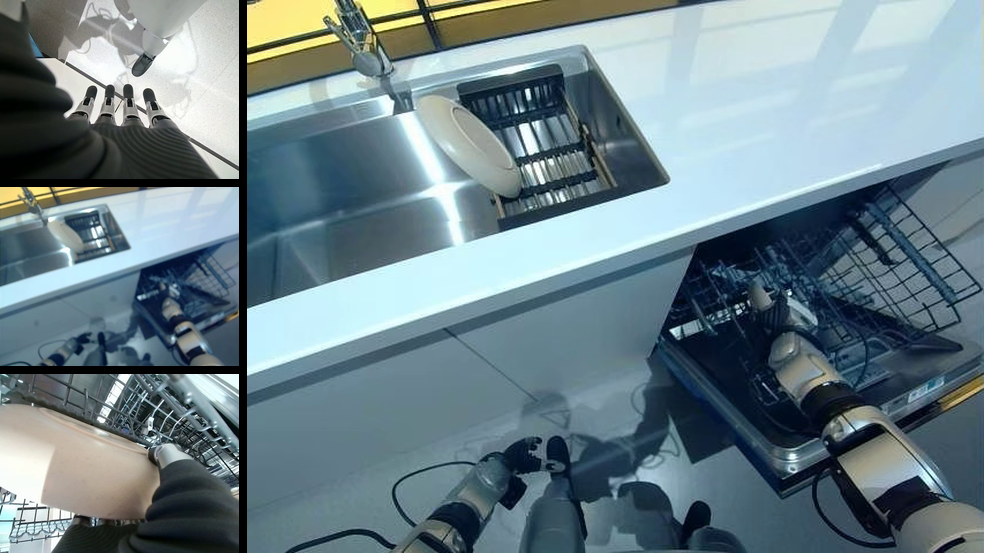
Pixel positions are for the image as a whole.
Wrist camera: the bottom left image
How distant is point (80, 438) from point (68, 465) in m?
0.021

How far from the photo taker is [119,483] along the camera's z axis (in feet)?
0.282

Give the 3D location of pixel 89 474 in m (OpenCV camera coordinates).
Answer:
(-0.019, 0.007, 0.081)

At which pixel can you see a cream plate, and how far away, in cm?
(74,471), 7.9 cm

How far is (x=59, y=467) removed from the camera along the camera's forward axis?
78mm

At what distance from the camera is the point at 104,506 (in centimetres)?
8.1

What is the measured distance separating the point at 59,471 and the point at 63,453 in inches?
0.51

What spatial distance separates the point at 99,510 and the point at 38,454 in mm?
56

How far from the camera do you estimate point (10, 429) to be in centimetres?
7.0

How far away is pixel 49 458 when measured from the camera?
77mm

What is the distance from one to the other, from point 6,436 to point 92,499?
0.067m

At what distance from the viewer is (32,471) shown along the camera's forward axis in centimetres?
7.5

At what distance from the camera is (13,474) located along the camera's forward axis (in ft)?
0.239

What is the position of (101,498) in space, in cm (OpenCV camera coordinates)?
(-1.1, 2.4, 8.1)

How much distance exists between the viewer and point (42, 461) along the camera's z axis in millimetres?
76
